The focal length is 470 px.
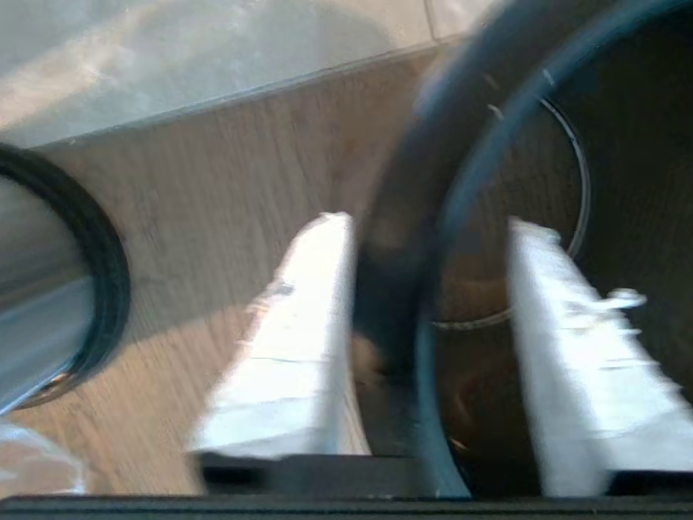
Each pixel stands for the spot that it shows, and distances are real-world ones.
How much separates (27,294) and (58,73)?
183mm

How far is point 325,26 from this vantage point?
0.408m

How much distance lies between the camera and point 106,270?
0.429 meters

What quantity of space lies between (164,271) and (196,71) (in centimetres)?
17.7

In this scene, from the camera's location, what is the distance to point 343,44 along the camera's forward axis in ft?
1.348

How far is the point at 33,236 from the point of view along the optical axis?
0.393 metres

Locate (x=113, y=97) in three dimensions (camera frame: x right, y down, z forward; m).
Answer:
(-0.195, -0.137, 0.413)

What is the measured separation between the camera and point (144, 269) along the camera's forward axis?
0.438m

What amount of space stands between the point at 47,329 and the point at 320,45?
32.4 cm

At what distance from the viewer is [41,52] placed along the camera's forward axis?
0.405 metres

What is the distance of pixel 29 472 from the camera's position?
46.4 centimetres

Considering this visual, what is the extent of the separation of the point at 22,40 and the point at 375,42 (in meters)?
0.288

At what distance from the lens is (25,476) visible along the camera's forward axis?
18.27 inches

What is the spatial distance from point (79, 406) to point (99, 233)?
0.549ft

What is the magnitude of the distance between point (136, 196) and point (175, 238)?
49 millimetres

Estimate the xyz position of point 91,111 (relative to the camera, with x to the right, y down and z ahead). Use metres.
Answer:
(-0.214, -0.125, 0.414)

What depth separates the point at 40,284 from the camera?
1.263ft

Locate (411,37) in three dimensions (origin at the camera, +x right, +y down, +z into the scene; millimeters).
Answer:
(59, -198, 410)
